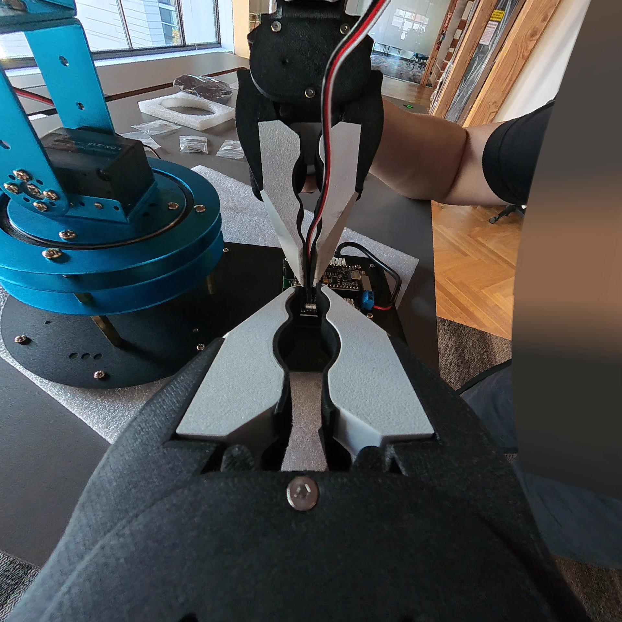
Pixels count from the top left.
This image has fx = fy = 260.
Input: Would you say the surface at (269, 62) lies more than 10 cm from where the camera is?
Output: yes
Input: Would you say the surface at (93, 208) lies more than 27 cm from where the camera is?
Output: no
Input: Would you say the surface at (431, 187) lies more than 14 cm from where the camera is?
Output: yes
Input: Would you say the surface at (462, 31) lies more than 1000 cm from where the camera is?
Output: no
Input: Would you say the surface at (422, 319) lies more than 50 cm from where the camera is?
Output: no
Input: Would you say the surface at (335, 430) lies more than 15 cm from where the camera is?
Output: no
